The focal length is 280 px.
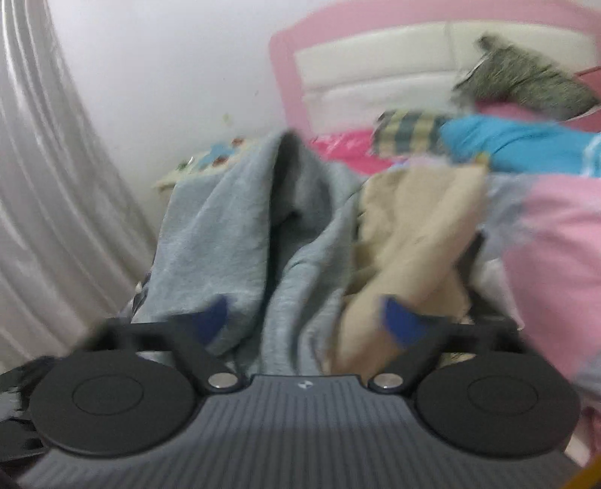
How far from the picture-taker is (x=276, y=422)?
0.04m

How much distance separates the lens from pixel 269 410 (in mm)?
47

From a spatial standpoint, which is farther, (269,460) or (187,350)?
(187,350)

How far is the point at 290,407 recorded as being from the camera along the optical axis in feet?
0.16

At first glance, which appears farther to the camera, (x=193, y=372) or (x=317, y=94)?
(x=317, y=94)

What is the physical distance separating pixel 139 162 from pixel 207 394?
4.933 ft

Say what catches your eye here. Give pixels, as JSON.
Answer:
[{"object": "curtain", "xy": [49, 188]}, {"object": "sweater", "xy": [233, 233]}]

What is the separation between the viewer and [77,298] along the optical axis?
922 mm

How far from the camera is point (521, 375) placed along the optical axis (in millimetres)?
47

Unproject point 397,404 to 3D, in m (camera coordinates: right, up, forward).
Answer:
(0.019, -0.031, 0.048)

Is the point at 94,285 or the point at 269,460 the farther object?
the point at 94,285

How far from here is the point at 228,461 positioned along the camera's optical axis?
0.04m

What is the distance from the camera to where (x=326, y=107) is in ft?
2.82

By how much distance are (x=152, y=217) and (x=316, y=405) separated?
153.0cm

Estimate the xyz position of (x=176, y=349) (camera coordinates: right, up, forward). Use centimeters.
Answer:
(-3.3, -2.6, 6.4)

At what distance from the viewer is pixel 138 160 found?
3.957 feet

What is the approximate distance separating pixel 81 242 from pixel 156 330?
125.3 centimetres
